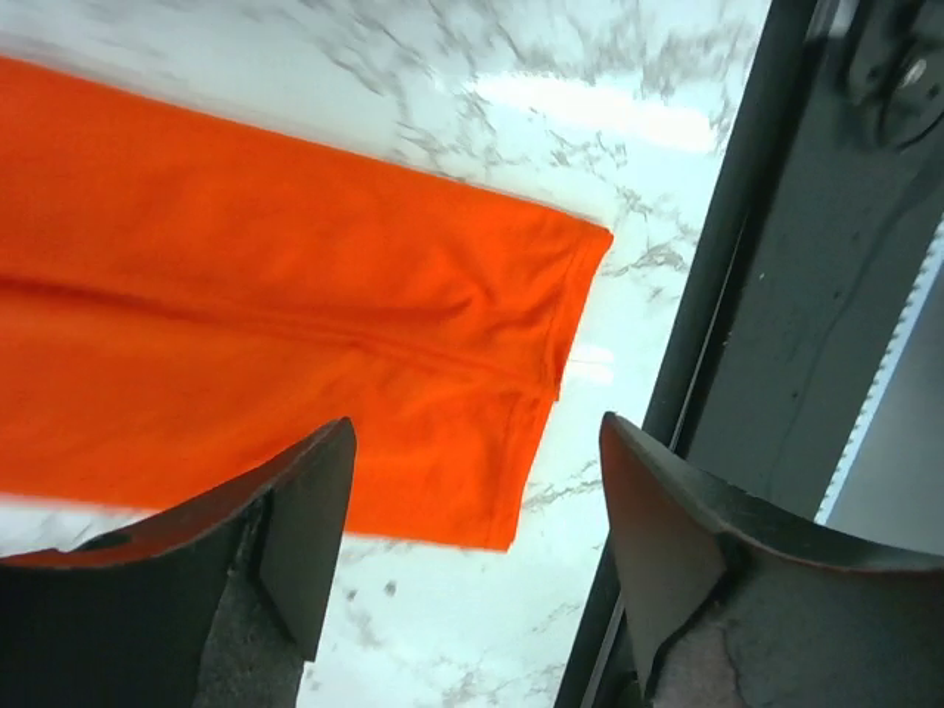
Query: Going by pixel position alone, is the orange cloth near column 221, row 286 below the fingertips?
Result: no
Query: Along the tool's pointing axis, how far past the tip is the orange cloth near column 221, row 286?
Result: approximately 13.2 cm
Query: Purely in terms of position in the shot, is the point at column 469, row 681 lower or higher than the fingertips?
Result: lower
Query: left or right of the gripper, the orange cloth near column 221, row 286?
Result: left
